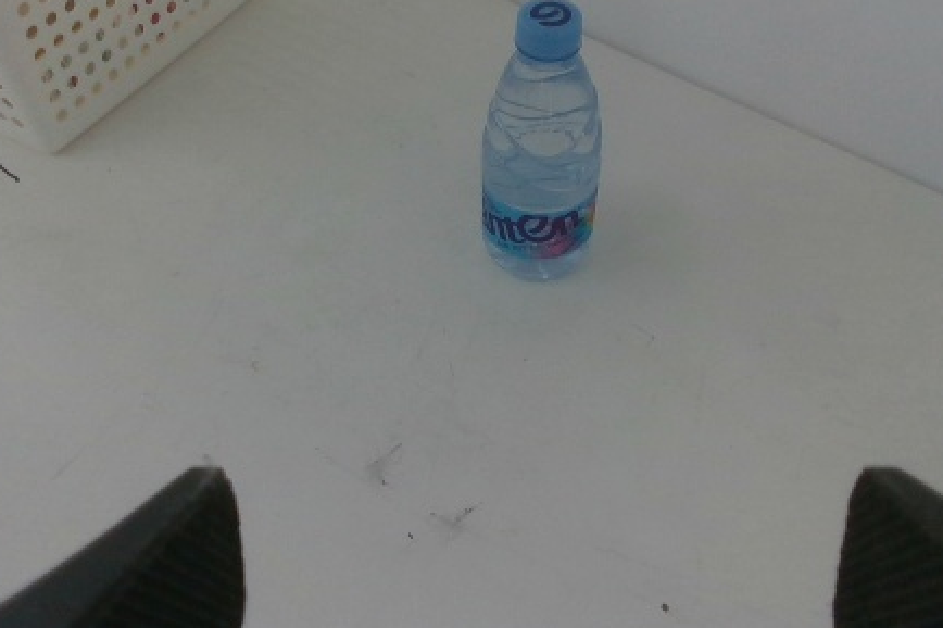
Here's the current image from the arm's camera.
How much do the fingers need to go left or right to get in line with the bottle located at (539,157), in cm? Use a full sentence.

Measured left/right from the fingertips, the bottle located at (539,157) sits 1.9 centimetres right.

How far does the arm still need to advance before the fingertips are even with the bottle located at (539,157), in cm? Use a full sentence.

To be level with the bottle located at (539,157), the gripper must still advance 38.7 centimetres.

